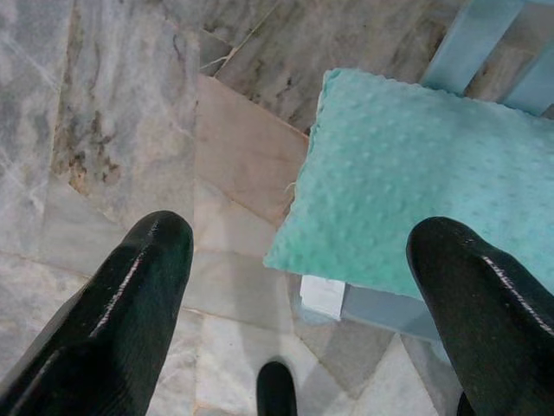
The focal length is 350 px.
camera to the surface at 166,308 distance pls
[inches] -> 3.2 in
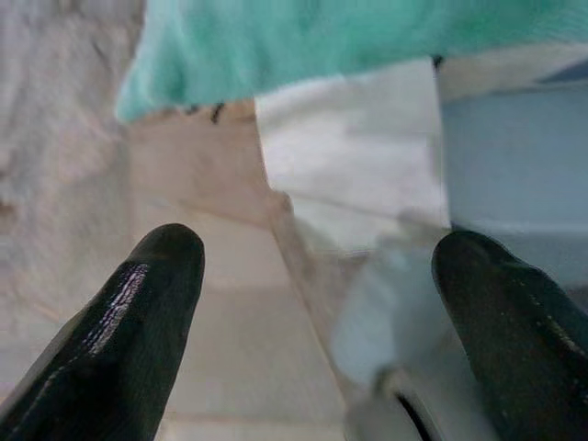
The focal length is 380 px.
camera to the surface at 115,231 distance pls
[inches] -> 20.3 in
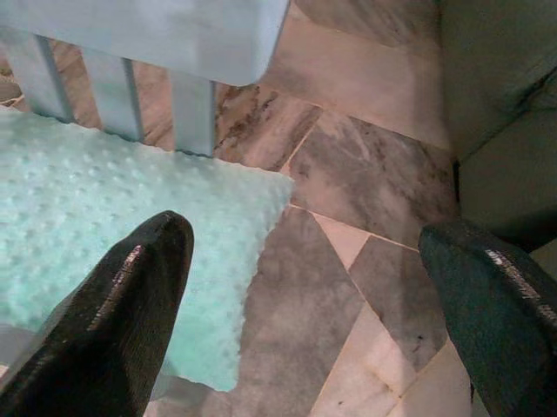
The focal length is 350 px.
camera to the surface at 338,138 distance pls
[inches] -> 36.4 in
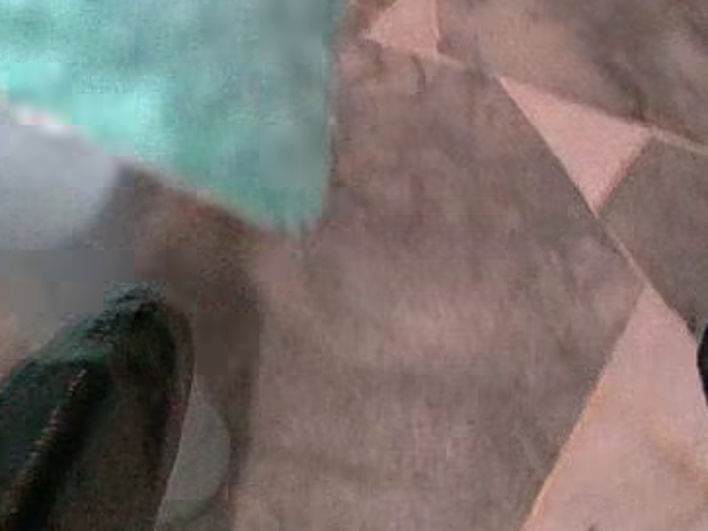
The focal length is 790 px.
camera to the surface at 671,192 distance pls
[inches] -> 26.8 in
